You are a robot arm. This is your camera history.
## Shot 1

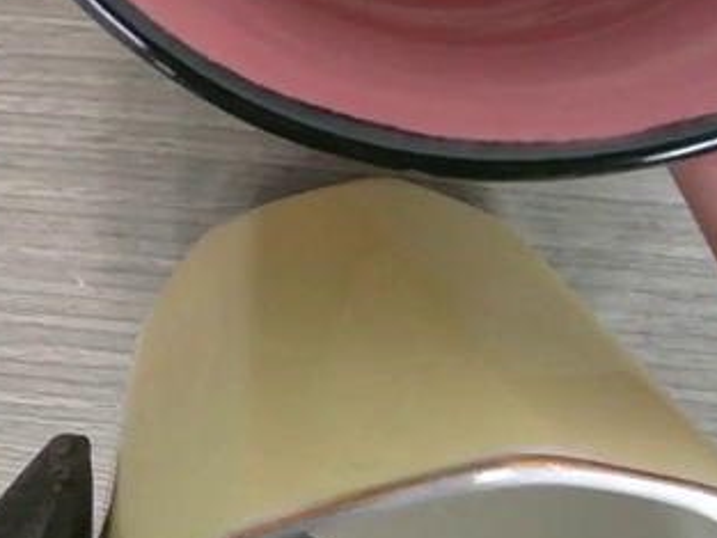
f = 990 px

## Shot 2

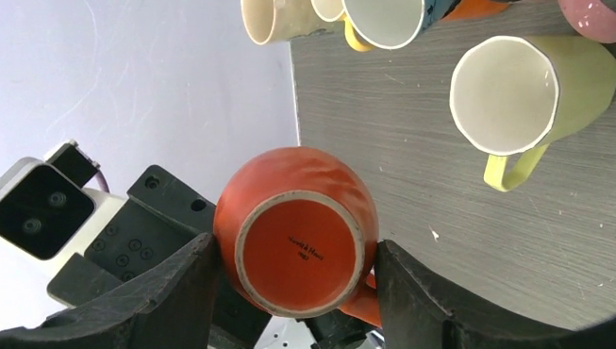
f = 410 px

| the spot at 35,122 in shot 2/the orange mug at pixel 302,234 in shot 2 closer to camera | the orange mug at pixel 302,234 in shot 2 |
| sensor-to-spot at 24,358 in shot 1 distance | 21.4 cm |
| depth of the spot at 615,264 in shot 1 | 20.2 cm |
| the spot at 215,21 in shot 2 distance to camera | 72.1 cm |
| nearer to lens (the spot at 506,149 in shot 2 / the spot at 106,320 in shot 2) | the spot at 106,320 in shot 2 |
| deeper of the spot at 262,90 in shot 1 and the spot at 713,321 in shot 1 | the spot at 713,321 in shot 1 |
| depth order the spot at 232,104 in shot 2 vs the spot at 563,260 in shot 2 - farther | the spot at 232,104 in shot 2 |
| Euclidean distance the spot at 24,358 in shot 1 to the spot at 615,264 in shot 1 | 12.5 cm |
